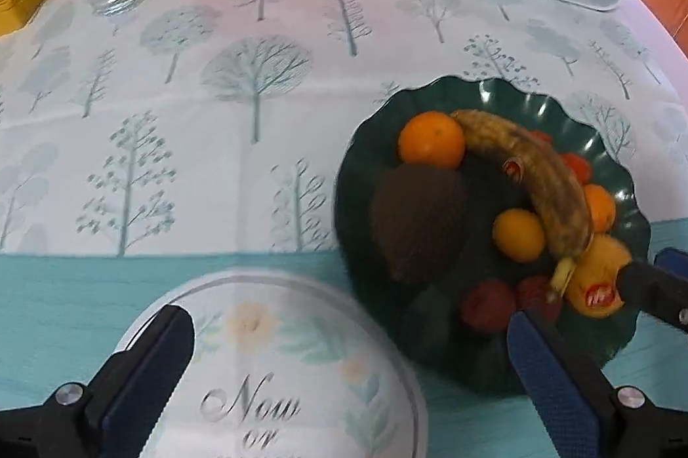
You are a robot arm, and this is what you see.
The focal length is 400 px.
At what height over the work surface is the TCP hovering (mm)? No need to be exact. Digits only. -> 114
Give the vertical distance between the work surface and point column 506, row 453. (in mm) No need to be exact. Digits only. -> 0
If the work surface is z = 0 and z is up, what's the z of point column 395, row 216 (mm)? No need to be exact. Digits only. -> 51
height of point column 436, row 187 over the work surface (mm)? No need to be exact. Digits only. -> 56
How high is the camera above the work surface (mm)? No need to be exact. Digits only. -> 246
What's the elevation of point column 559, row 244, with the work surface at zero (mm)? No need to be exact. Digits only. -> 52
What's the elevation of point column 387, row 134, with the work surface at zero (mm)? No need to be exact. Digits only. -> 21
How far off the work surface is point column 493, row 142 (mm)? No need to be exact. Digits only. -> 41
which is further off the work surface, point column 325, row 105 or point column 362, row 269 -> point column 362, row 269
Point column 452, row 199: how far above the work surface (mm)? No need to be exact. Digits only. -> 55
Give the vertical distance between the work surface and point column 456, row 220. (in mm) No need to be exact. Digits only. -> 51
